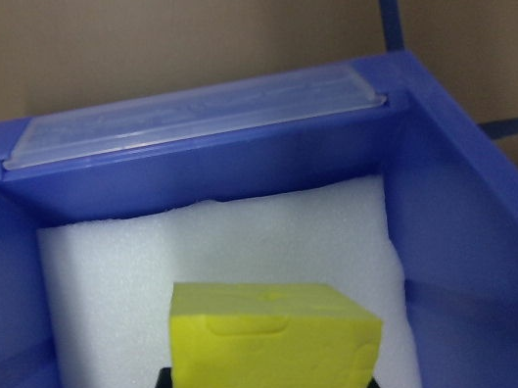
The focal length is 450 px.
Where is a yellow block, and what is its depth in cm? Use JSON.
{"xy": [273, 374], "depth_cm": 12.8}
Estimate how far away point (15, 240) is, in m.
0.207
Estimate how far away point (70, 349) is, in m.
0.222
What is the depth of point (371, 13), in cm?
24.5
